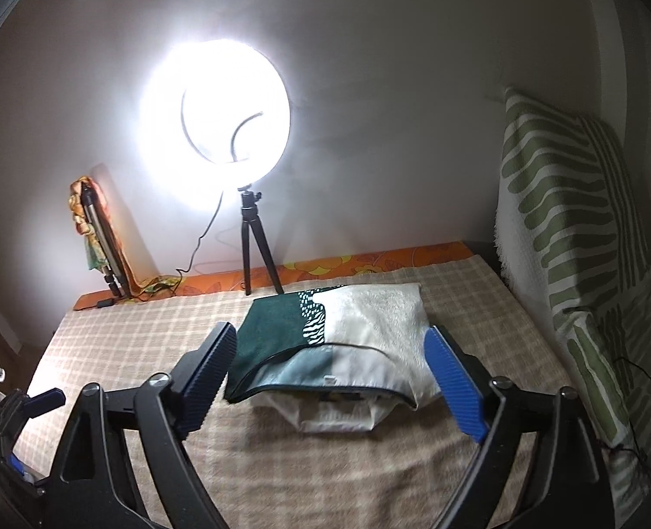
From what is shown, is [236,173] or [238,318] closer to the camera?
[236,173]

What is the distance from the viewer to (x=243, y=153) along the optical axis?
0.425m

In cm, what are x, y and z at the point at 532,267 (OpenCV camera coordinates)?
(44.2, 1.0, 44.0)

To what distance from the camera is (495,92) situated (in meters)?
0.418

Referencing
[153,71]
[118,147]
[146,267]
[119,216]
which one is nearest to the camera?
[153,71]

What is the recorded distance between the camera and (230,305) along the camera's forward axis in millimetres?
518

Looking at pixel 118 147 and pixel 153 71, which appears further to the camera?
pixel 118 147

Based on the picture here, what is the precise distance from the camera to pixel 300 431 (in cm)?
31.2

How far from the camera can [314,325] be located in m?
0.377

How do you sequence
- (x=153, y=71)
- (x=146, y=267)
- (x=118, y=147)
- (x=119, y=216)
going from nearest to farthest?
(x=153, y=71) → (x=118, y=147) → (x=119, y=216) → (x=146, y=267)

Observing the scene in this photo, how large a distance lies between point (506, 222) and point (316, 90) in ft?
1.618

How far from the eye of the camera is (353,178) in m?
0.523

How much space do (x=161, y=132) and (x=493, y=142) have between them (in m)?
0.735

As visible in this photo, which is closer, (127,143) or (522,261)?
(127,143)

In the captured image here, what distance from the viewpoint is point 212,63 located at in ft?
1.001

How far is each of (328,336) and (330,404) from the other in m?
0.095

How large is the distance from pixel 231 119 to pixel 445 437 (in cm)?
60.6

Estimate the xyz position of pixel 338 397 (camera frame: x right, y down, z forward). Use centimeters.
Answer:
(1.7, 17.2, 31.3)

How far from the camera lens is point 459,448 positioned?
0.867 ft

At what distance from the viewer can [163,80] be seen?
341 millimetres

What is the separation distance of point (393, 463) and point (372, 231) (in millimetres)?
479

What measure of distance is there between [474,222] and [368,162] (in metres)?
0.347

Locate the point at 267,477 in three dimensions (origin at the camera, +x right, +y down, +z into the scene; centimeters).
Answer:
(-7.7, 28.0, 25.7)
